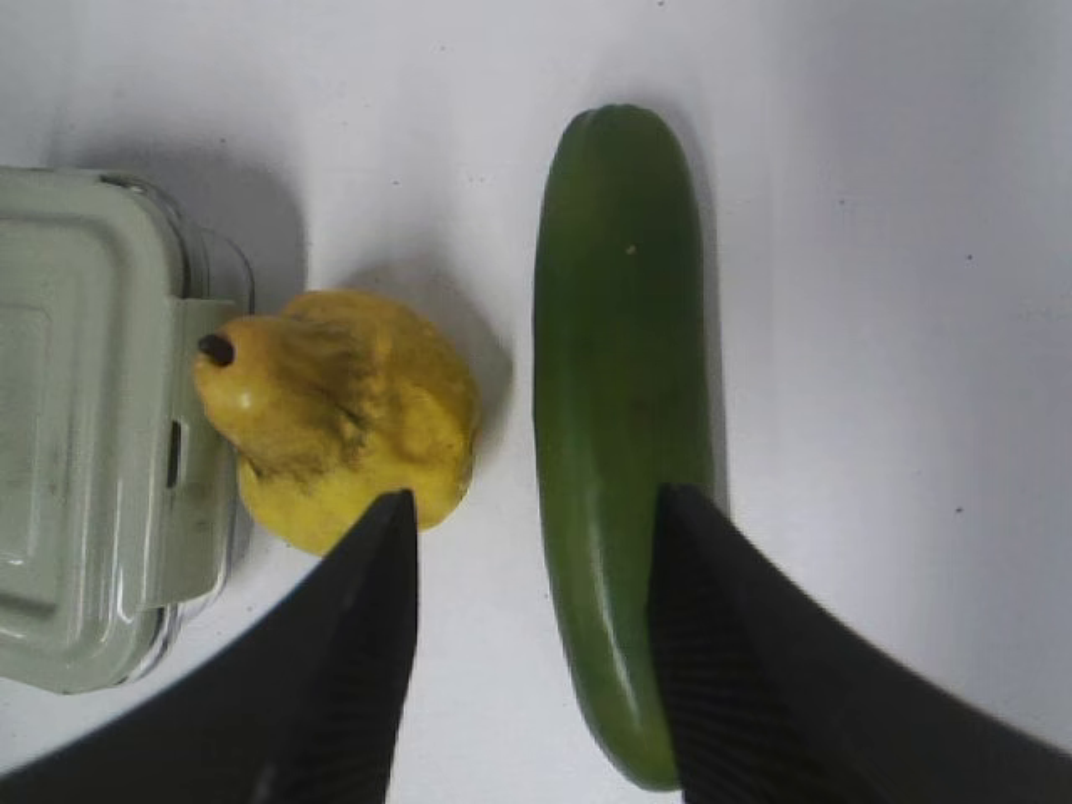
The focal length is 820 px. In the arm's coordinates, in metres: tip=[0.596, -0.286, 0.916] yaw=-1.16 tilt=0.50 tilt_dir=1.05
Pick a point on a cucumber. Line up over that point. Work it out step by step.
Cucumber: at (617, 419)
Going straight down, the gripper lands at: (629, 465)
Offset right in the image ≈ -0.004 m
Offset up in the image ≈ 0.011 m
Image right, in the arm's axes = (cos(yaw), sin(yaw)) = (cos(-1.16), sin(-1.16)) = (0.399, -0.917)
Image up, in the arm's axes = (-sin(yaw), cos(yaw)) = (0.917, 0.399)
Move = offset right · image right + offset up · image up = -0.004 · (0.399, -0.917) + 0.011 · (0.917, 0.399) = (0.008, 0.008) m
Target = tip + move = (0.596, -0.286) + (0.008, 0.008) = (0.604, -0.278) m
Length of the move = √(0.008² + 0.008²) = 0.011 m
Lined up already (within 0.02 m)? 0.011 < 0.02, so yes
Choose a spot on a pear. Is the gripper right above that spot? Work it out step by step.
Pear: at (342, 419)
Going straight down, the gripper lands at: (629, 465)
Offset right in the image ≈ -0.066 m
Offset up in the image ≈ 0.013 m
Image right, in the arm's axes = (cos(yaw), sin(yaw)) = (cos(-1.16), sin(-1.16)) = (0.399, -0.917)
Image up, in the arm's axes = (-sin(yaw), cos(yaw)) = (0.917, 0.399)
Move = offset right · image right + offset up · image up = -0.066 · (0.399, -0.917) + 0.013 · (0.917, 0.399) = (-0.014, 0.066) m
Target = tip + move = (0.596, -0.286) + (-0.014, 0.066) = (0.582, -0.220) m
Length of the move = √((-0.014)² + 0.066²) = 0.067 m
Lined up (within 0.02 m)? 0.067 ≥ 0.02, so no
